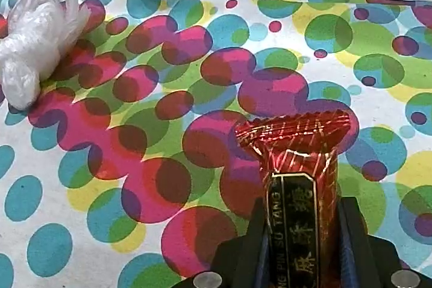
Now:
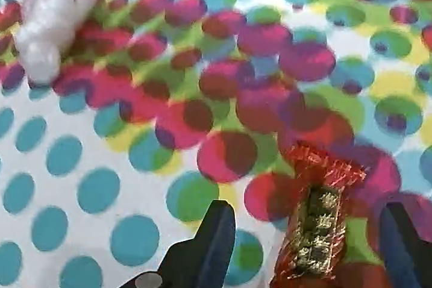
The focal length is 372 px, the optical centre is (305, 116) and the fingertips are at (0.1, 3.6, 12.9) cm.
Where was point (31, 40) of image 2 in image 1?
[7, 58]
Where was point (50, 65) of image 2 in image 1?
[24, 90]
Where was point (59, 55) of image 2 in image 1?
[38, 79]
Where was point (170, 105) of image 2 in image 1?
[143, 163]
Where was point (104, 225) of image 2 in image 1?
out of view
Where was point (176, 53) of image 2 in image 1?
[164, 97]
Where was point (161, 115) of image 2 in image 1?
[131, 174]
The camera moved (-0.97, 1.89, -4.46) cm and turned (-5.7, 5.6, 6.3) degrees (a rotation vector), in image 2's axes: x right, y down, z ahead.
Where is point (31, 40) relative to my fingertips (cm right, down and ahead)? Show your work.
Match in image 1: (7, 58)
Lens distortion: too large to triangulate
Depth ≈ 17.3 cm
Right of the camera ≈ -16.2 cm
Down from the camera ≈ -4.5 cm
From the fingertips = (right, down, depth) − fingertips = (-16.2, -4.5, 17.3) − (0.1, 3.6, 12.9) = (-16.3, -8.1, 4.4) cm
Between the fingers? no
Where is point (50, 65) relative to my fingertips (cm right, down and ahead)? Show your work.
Match in image 1: (24, 90)
Lens distortion: too large to triangulate
Depth ≈ 18.0 cm
Right of the camera ≈ -15.0 cm
Down from the camera ≈ -3.0 cm
From the fingertips = (right, down, depth) − fingertips = (-15.0, -3.0, 18.0) − (0.1, 3.6, 12.9) = (-15.1, -6.6, 5.1) cm
Between the fingers? no
